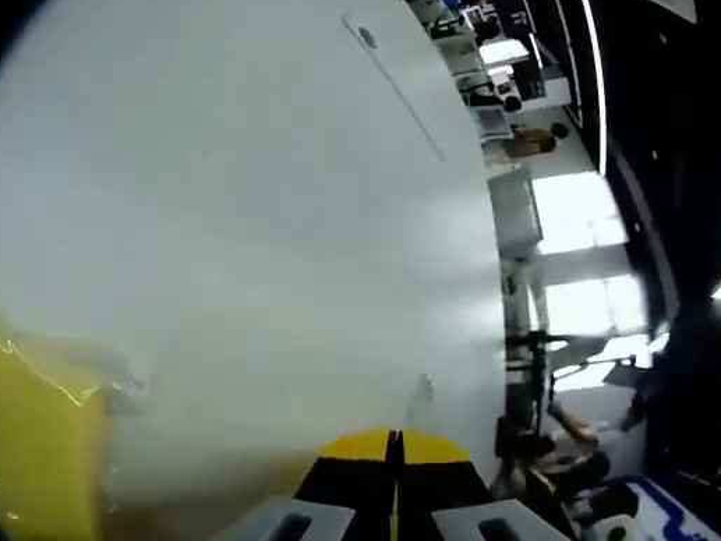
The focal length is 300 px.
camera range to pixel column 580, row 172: 416cm.
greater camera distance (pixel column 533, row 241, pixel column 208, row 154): Pixel column 533, row 241.
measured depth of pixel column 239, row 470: 11cm.
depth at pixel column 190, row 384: 10cm.
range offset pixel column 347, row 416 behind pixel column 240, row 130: 3cm.
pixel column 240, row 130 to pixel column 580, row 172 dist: 603cm.
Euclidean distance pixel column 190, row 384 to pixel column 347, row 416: 11cm.
